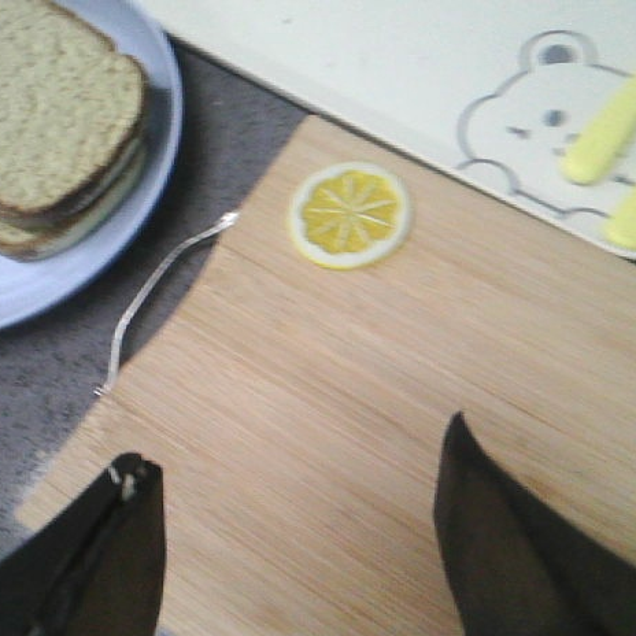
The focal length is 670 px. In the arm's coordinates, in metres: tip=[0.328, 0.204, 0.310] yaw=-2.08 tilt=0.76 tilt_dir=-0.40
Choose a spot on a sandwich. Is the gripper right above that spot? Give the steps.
Sandwich: pixel (2, 106)
Going straight down, the gripper lands at: (342, 556)
Error right in the picture ~ -0.148 m
Error up in the picture ~ 0.201 m
Picture right, in the arm's axes = (cos(yaw), sin(yaw)) = (cos(-2.08), sin(-2.08)) = (-0.487, -0.873)
Picture up, in the arm's axes = (-sin(yaw), cos(yaw)) = (0.873, -0.487)
Move = error right * picture right + error up * picture up = -0.148 * (-0.487, -0.873) + 0.201 * (0.873, -0.487) = (0.248, 0.031) m
Target = tip + move = (0.328, 0.204) + (0.248, 0.031) = (0.576, 0.235) m
Distance to move = sqrt(0.248**2 + 0.031**2) = 0.250 m
Lined up (within 0.02 m)? 0.250 >= 0.02, so no
